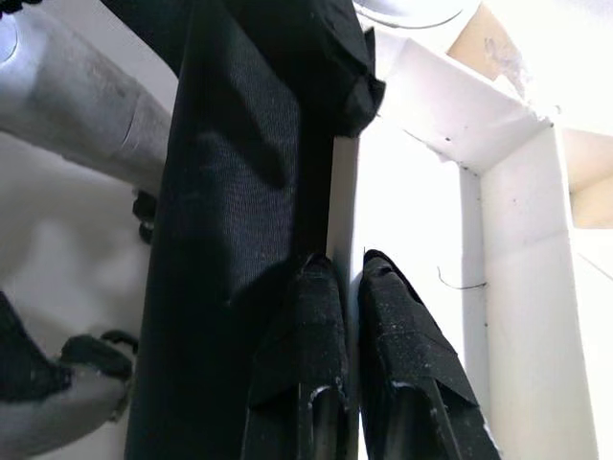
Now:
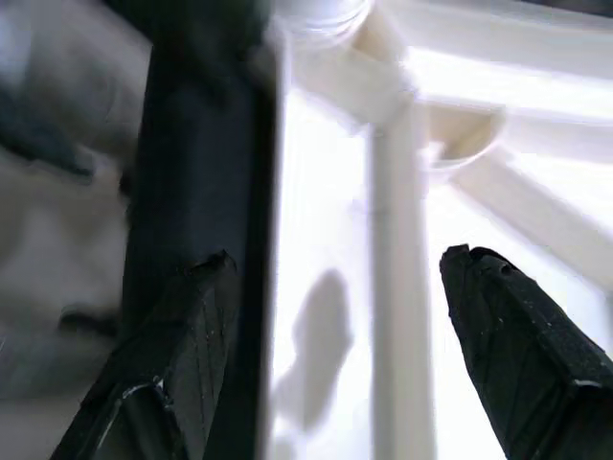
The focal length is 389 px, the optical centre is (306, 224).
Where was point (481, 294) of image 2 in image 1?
on the gripper
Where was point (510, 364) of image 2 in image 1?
on the gripper
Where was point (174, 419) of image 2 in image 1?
on the gripper
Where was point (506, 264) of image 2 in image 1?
on the gripper
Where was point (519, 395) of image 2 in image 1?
on the gripper
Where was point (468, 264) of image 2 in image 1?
on the gripper
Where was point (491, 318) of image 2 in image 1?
on the gripper
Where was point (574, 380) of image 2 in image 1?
on the gripper
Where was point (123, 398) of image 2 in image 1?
on the gripper
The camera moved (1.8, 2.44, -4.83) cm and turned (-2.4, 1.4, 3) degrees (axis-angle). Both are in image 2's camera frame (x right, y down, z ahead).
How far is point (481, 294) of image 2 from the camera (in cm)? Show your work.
Match in image 1: it moves with the camera, so can't triangulate
Depth by eye ≈ 8.2 cm
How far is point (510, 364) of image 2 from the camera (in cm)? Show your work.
Match in image 1: it moves with the camera, so can't triangulate
Depth by eye ≈ 7.2 cm
